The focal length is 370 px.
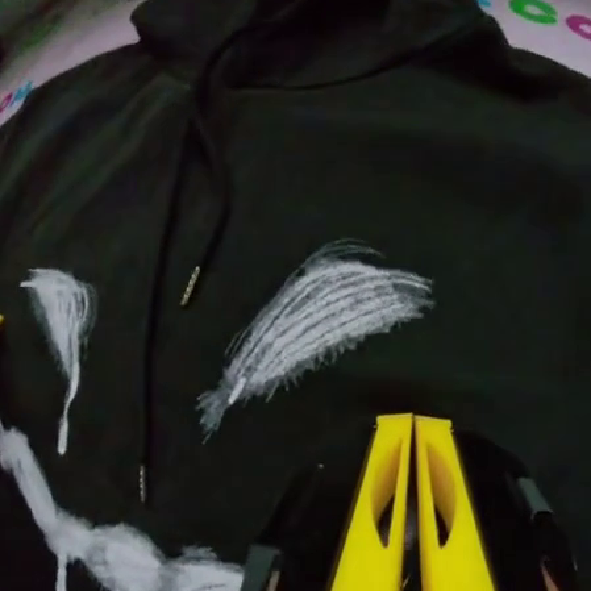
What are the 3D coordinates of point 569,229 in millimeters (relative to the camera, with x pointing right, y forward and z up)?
(119, 140, 39)

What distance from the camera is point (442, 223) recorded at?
16.3 centimetres

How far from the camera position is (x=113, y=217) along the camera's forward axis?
23.2 centimetres

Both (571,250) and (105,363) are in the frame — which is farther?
(105,363)

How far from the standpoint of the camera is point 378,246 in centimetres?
17.1

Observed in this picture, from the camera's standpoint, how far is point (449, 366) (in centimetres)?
14.5

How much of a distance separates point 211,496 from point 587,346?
7.67 inches

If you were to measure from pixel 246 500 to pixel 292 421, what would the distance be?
4.7 centimetres

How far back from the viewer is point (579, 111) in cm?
15.4

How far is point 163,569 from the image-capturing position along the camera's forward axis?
6.62 inches

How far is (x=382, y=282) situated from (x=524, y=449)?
3.83 inches

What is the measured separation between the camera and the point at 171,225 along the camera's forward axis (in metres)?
0.213

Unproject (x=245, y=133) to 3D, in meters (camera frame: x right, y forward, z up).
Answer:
(-0.032, 0.210, 0.091)

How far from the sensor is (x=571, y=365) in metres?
0.126

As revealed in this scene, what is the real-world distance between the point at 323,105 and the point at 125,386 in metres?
0.182

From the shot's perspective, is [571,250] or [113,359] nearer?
[571,250]

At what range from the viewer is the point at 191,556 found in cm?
16.5

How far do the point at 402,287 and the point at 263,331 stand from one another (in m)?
0.067

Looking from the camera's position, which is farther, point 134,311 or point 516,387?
point 134,311

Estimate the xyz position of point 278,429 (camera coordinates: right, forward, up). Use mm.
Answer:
(-10, 166, -61)

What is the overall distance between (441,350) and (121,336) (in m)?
0.173
